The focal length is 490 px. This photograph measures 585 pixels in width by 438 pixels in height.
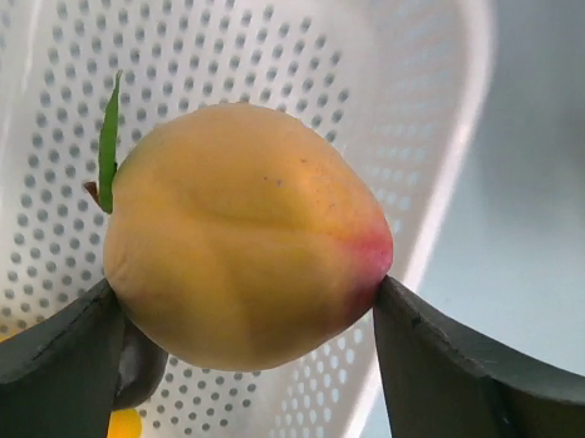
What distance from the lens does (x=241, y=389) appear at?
317 mm

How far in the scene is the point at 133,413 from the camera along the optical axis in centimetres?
29.3

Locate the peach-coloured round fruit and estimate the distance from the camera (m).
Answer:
[241,235], 0.115 m

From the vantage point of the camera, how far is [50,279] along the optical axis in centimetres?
28.7

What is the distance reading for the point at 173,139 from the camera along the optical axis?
0.122 metres

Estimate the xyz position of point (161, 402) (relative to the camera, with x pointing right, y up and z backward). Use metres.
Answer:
(-0.086, -0.120, -0.313)

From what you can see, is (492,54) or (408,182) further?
(492,54)

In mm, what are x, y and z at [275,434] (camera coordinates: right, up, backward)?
(-11, -136, -306)

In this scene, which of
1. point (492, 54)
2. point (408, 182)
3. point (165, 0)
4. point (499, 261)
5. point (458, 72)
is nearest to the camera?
point (458, 72)

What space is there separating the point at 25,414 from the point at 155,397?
0.255 meters

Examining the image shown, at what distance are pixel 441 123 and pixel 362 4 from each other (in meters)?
0.082

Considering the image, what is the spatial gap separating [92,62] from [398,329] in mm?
229

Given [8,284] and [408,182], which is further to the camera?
[8,284]

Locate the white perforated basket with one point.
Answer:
[379,78]

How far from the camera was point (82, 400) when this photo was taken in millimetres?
100

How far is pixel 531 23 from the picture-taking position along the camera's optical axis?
0.289 m

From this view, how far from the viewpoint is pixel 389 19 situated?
240 millimetres

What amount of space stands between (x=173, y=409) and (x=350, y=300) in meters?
0.234

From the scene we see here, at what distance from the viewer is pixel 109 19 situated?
0.856ft
